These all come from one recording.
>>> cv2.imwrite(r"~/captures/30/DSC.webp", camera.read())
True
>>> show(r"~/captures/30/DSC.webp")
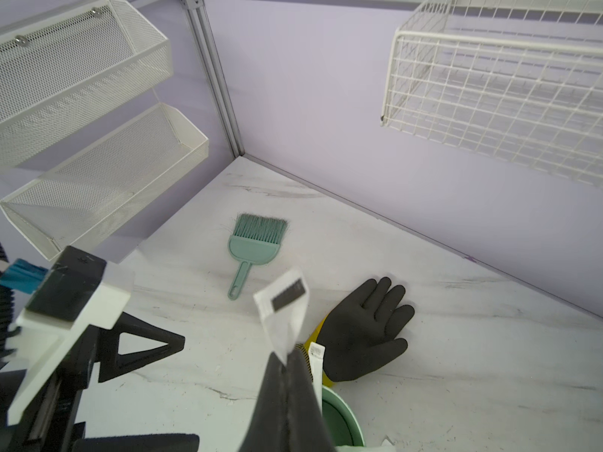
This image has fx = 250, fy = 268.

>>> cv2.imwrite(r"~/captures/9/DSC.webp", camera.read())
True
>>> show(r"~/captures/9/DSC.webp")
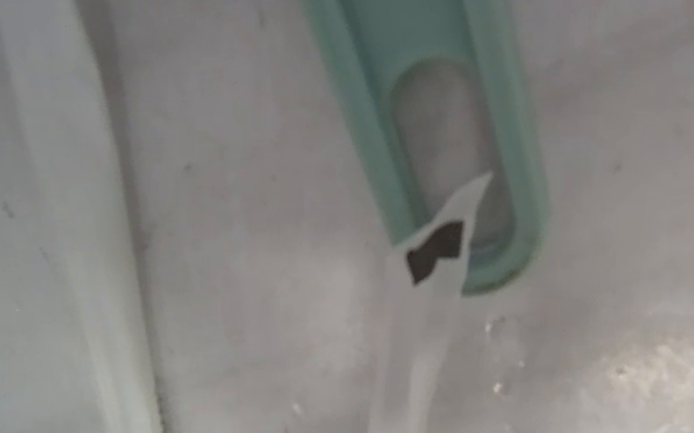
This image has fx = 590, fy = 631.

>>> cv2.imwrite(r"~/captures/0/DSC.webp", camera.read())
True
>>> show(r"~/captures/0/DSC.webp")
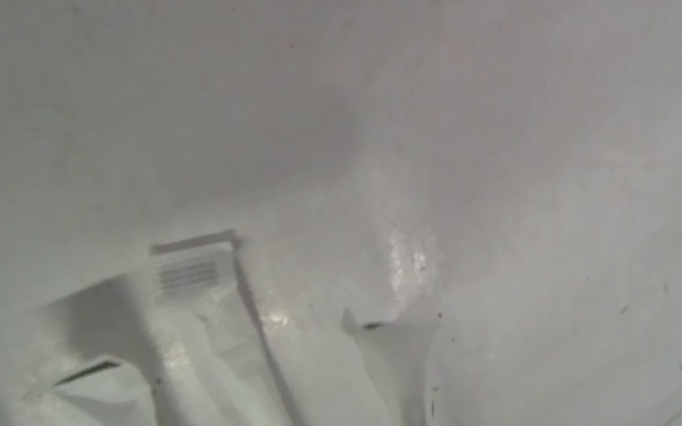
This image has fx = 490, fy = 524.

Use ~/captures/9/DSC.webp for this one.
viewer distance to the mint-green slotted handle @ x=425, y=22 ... 0.068m
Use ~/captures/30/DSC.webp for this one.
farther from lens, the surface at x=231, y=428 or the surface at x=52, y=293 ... the surface at x=231, y=428
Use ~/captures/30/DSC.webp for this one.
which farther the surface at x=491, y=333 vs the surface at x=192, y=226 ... the surface at x=192, y=226
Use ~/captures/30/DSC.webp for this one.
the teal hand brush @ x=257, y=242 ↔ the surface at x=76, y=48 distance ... 0.436m
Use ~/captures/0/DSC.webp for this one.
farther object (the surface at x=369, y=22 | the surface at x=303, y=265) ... the surface at x=303, y=265
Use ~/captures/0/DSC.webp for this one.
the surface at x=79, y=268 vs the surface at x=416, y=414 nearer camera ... the surface at x=79, y=268
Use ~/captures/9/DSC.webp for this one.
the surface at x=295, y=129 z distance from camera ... 0.083m
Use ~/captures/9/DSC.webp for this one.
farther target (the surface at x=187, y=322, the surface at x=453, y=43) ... the surface at x=187, y=322
